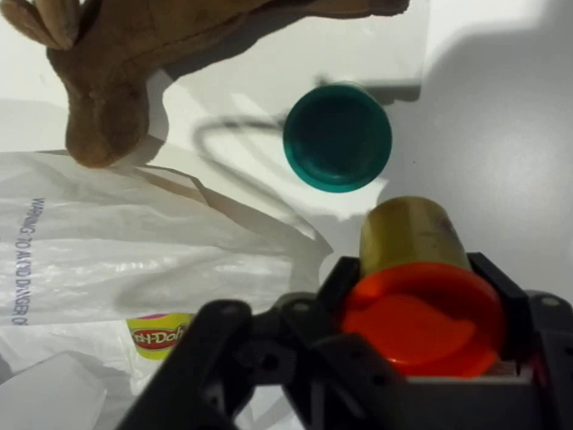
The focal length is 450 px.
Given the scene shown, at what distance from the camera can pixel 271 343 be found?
4.51 inches

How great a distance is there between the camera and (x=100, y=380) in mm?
370

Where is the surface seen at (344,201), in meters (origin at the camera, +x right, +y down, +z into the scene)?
(0.037, -0.008, 0.277)

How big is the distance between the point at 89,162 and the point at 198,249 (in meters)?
0.074

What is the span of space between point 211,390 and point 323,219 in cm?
19.7

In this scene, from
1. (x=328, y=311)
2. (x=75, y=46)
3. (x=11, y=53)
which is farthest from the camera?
(x=11, y=53)

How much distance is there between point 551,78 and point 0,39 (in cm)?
30.8

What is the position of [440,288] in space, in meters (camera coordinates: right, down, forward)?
(0.047, 0.023, 0.134)

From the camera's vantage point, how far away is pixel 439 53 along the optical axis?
22.9cm

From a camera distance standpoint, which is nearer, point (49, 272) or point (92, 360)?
point (49, 272)

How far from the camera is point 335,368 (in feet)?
0.294

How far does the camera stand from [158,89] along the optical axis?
0.269m

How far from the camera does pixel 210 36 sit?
0.210m

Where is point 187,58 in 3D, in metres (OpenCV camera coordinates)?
(-0.055, -0.088, 0.258)

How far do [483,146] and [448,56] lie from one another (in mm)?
54

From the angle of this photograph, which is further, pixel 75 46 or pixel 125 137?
pixel 125 137

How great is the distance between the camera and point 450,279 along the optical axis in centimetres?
13.3

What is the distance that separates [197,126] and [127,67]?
0.197 feet

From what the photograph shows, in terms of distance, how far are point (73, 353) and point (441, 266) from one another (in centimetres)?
33.7

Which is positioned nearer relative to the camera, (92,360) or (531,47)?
(531,47)

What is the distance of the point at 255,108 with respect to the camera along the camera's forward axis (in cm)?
26.2

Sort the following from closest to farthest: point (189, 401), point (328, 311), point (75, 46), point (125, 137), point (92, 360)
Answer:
point (189, 401)
point (328, 311)
point (75, 46)
point (125, 137)
point (92, 360)

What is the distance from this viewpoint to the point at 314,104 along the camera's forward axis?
204 millimetres
